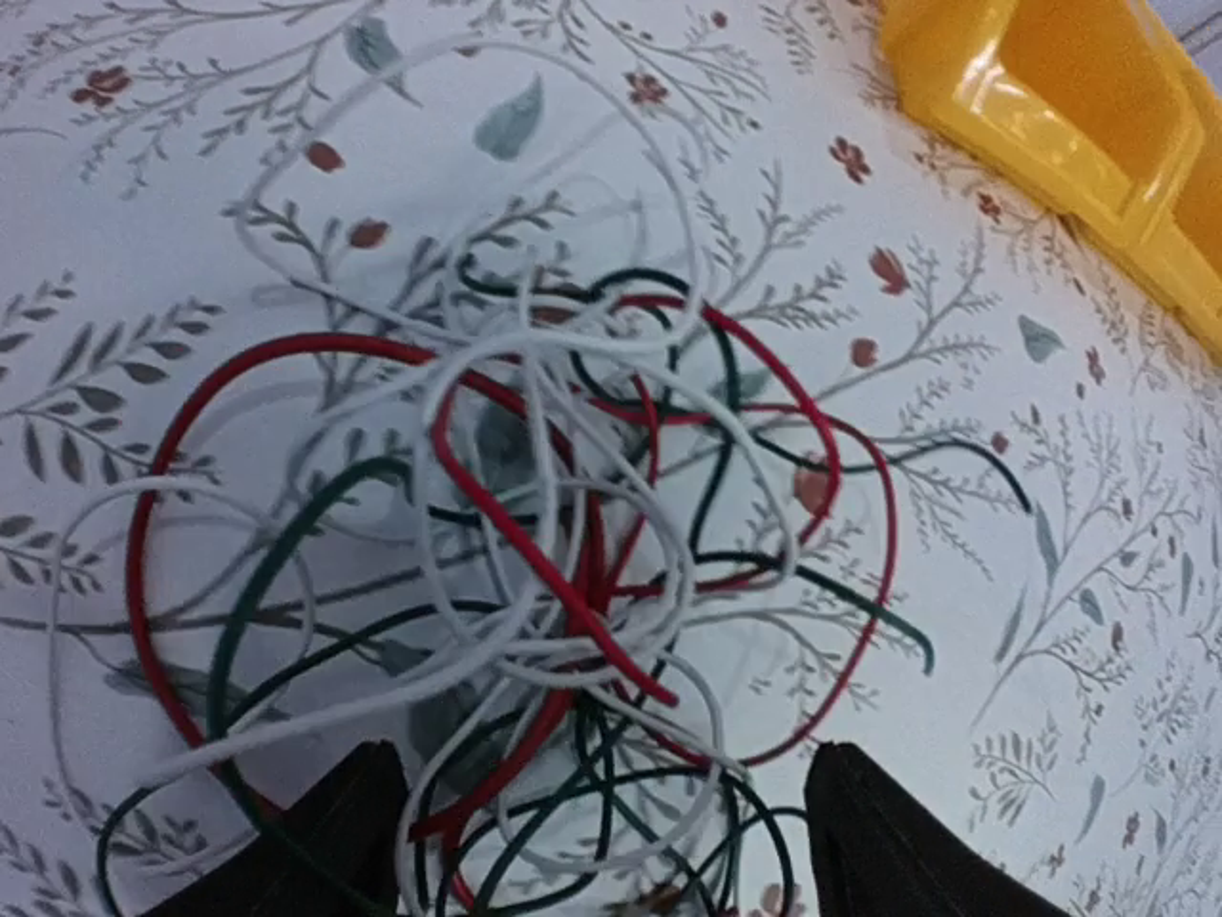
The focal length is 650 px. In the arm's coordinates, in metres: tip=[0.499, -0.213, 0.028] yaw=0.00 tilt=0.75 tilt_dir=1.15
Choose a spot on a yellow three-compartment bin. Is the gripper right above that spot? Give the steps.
Yellow three-compartment bin: pixel (1121, 142)
Where the gripper would land: (561, 746)
Error right in the image ≈ 0.223 m
Error up in the image ≈ 0.197 m
Image right, in the arm's axes = (cos(yaw), sin(yaw)) = (cos(0.00), sin(0.00)) = (1.000, 0.000)
Image up, in the arm's axes = (-sin(yaw), cos(yaw)) = (0.000, 1.000)
Move = error right · image right + error up · image up = 0.223 · (1.000, 0.000) + 0.197 · (0.000, 1.000) = (0.223, 0.197) m
Goal = tip + move = (0.499, -0.213) + (0.223, 0.197) = (0.722, -0.016) m
Length of the move = √(0.223² + 0.197²) = 0.298 m
Lined up (within 0.02 m)? 0.298 ≥ 0.02, so no
